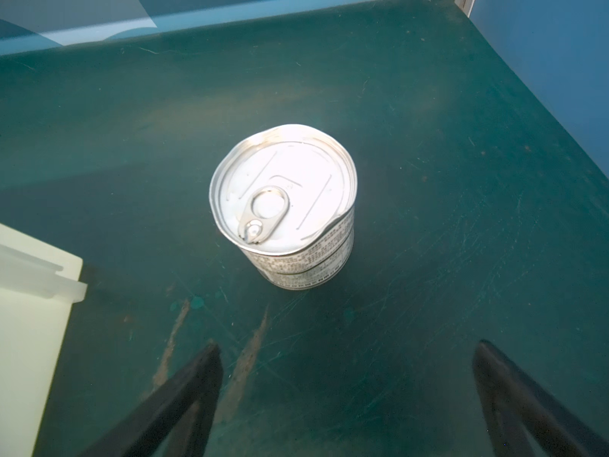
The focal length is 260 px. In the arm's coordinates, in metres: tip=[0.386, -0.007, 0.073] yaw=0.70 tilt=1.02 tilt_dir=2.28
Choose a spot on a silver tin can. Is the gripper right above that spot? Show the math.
Silver tin can: pixel (284, 206)
Where the gripper would land: (340, 369)
Error right in the image ≈ -0.027 m
Error up in the image ≈ 0.067 m
Image right, in the arm's axes = (cos(yaw), sin(yaw)) = (cos(0.70), sin(0.70)) = (0.765, 0.644)
Image up, in the arm's axes = (-sin(yaw), cos(yaw)) = (-0.644, 0.765)
Move = error right × image right + error up × image up = -0.027 × (0.765, 0.644) + 0.067 × (-0.644, 0.765) = (-0.064, 0.034) m
Goal = tip + move = (0.386, -0.007) + (-0.064, 0.034) = (0.322, 0.027) m
Length of the move = √((-0.064)² + 0.034²) = 0.072 m
Lined up (within 0.02 m)? 0.072 ≥ 0.02, so no
